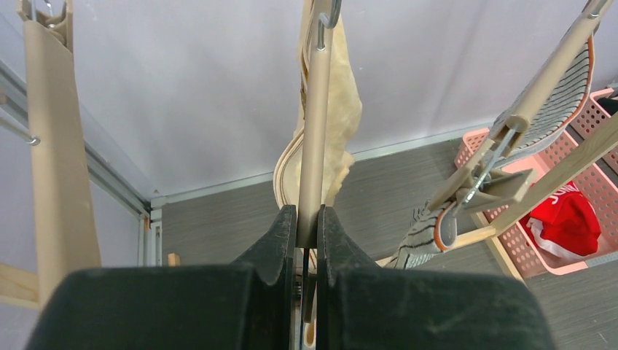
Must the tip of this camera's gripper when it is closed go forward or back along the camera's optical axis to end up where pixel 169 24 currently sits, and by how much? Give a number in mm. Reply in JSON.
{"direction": "forward", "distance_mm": 249}

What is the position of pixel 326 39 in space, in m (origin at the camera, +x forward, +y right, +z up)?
(0.138, 0.008, 0.060)

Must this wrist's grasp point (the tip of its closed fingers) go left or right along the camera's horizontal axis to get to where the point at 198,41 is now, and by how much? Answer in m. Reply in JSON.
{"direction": "left", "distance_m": 0.147}

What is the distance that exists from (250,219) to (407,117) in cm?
39.6

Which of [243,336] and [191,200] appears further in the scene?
[191,200]

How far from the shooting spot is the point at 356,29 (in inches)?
18.49

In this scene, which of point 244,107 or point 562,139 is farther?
point 562,139

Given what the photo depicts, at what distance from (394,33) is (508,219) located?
0.36 meters

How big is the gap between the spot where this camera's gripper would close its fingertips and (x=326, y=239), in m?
0.05

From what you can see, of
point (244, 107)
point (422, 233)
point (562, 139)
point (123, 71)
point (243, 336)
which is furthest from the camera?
point (562, 139)

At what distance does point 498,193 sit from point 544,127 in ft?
0.32

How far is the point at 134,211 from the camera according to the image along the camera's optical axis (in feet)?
2.20

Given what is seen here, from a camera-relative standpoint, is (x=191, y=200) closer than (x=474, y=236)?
No

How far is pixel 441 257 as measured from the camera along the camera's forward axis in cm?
59.5

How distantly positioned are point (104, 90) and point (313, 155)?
1.466 ft

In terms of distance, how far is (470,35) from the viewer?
52.9 cm

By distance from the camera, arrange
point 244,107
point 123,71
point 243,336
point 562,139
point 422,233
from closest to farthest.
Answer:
point 243,336 < point 422,233 < point 123,71 < point 244,107 < point 562,139

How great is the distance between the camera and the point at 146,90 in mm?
469

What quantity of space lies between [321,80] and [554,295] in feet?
2.13

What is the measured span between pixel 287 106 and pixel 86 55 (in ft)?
0.98

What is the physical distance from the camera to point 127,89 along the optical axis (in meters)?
0.46

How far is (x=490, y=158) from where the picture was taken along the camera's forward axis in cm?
14.9

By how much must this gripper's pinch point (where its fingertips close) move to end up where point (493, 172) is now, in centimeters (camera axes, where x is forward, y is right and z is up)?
(0.4, 9.3, 2.0)

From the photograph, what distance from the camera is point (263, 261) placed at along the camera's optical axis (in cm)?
8.2

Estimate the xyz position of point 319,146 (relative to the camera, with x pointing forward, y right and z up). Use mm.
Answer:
(139, 5, 14)

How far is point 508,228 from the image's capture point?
561 millimetres

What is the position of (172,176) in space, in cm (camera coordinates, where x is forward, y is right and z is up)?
(64.7, -28.1, 0.0)
